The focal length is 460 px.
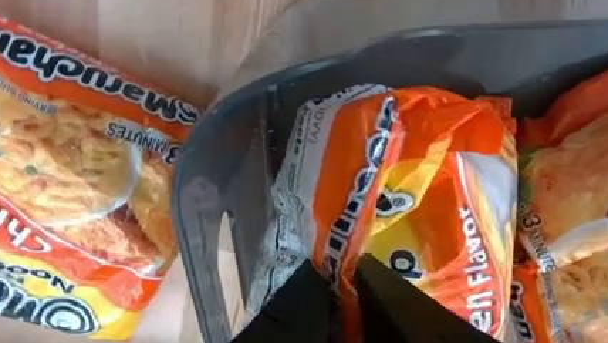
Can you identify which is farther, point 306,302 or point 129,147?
point 129,147

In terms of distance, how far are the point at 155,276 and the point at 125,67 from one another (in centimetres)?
6.9

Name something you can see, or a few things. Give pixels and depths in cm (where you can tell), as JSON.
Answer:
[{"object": "orange Maruchan packet", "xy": [424, 190], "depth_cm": 10.2}, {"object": "grey bin", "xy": [209, 217]}]

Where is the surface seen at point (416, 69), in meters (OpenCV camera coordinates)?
(0.033, -0.030, 0.137)

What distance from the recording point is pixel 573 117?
0.139m

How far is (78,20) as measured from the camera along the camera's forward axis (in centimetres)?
14.2

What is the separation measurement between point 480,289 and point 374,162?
0.142 feet

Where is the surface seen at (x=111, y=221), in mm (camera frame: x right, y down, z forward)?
(-59, 15, 141)

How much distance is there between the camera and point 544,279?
13.6cm

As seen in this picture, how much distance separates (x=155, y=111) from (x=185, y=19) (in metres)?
0.030

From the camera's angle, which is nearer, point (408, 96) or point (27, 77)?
point (408, 96)

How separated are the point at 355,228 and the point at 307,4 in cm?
7.8

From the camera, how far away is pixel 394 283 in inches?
3.45

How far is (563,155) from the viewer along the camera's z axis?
0.442 feet

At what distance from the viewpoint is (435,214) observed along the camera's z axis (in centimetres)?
10.6

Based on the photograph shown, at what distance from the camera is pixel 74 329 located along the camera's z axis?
0.170 m

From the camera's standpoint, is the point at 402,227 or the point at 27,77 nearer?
the point at 402,227

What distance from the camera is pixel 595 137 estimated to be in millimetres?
133
